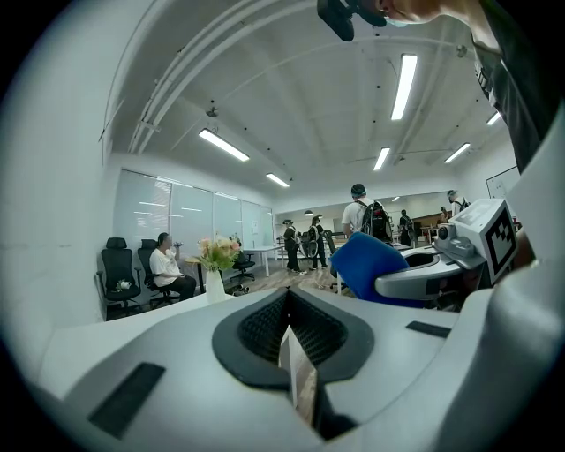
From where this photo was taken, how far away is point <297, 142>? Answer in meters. About 3.811 meters
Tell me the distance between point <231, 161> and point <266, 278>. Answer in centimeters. About 385.8 centimeters
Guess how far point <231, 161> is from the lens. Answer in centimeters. About 405.5 centimeters
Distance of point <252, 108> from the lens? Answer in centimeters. About 242.9 centimeters
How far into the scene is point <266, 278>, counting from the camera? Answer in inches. About 136.8 inches
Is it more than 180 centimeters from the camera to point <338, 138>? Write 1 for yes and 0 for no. 1
